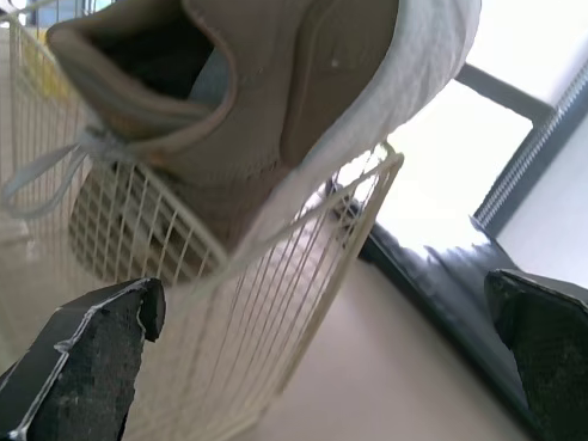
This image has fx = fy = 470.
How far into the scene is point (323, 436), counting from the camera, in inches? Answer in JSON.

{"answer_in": 13.9}

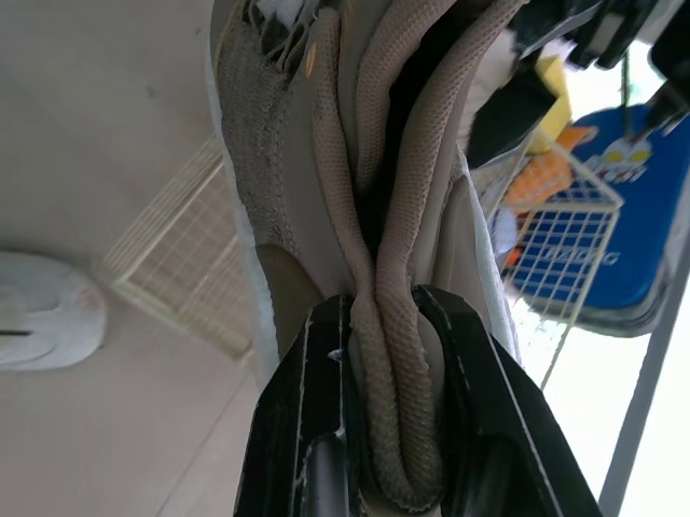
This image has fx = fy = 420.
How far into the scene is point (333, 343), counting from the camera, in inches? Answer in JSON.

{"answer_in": 2.8}

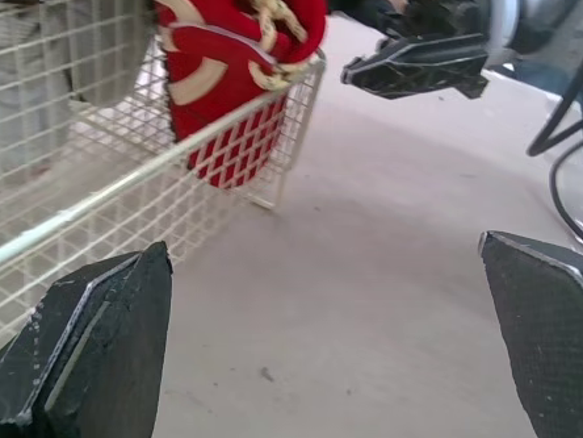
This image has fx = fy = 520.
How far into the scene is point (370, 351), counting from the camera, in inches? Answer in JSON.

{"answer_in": 11.1}

